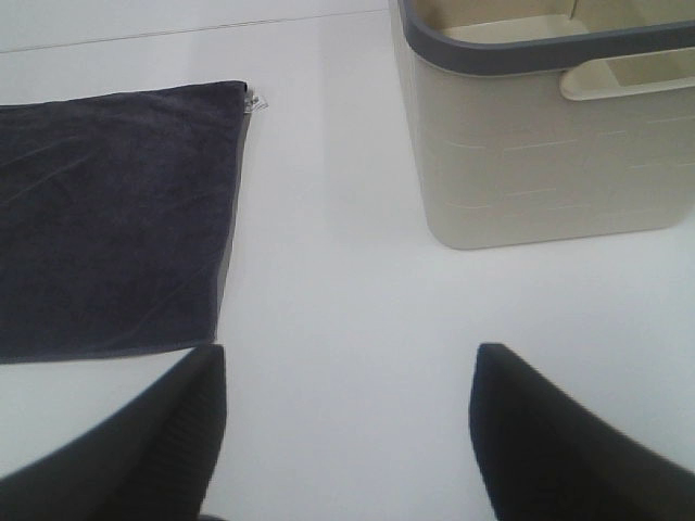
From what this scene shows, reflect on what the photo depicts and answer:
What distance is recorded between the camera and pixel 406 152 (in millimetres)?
476

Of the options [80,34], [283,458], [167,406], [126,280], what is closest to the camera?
[167,406]

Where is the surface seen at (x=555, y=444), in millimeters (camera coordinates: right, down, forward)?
(30, 30, 80)

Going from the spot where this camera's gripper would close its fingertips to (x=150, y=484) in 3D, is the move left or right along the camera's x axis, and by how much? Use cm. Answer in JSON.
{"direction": "left", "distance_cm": 2.8}

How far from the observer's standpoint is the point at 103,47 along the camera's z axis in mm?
616

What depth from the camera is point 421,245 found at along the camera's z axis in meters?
0.416

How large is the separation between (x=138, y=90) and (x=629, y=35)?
18.16 inches

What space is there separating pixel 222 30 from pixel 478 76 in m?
0.430

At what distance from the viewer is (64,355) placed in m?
0.387

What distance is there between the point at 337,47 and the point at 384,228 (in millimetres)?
249

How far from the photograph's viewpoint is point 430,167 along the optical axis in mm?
347

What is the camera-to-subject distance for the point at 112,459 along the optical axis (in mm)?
74

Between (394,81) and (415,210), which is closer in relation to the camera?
(415,210)

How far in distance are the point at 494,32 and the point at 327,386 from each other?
1.369 feet

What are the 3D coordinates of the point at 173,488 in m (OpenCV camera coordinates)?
(-0.028, 0.040, 0.088)

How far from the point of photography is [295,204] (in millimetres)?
452

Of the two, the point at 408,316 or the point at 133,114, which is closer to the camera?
the point at 408,316

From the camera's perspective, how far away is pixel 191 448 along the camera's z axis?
9.6 cm

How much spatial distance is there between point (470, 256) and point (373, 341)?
3.90 inches

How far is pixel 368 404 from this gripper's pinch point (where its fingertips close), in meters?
0.237

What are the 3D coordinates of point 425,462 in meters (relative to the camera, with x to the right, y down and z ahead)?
(0.046, 0.130, 0.322)

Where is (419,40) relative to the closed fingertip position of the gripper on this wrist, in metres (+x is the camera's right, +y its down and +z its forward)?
(0.036, -0.134, 0.158)

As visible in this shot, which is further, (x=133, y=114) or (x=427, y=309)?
(x=133, y=114)

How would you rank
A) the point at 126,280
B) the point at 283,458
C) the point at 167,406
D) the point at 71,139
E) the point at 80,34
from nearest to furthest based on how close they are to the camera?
the point at 167,406 < the point at 283,458 < the point at 126,280 < the point at 71,139 < the point at 80,34

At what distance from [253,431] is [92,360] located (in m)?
0.130

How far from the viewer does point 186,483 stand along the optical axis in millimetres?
95

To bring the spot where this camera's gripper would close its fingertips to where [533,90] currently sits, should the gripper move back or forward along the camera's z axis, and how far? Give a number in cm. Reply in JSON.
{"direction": "forward", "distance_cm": 15.4}
